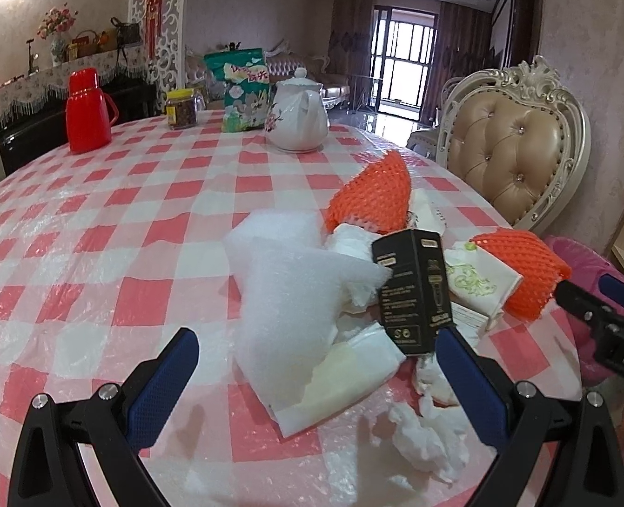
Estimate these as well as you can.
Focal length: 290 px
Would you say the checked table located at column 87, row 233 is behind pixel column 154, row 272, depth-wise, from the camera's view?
yes

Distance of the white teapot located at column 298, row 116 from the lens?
18.8 in

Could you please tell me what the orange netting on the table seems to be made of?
It seems to be made of soft plastic foam.

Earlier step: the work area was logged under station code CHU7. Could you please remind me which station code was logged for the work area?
Station code CHU7.

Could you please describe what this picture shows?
A gripper's dark jaws face a pile of packaging and crumpled paper on a table with a checked cloth, with a red jug, a teapot and an ornate chair further back.

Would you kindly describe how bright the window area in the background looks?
Very bright, nearly washed out.

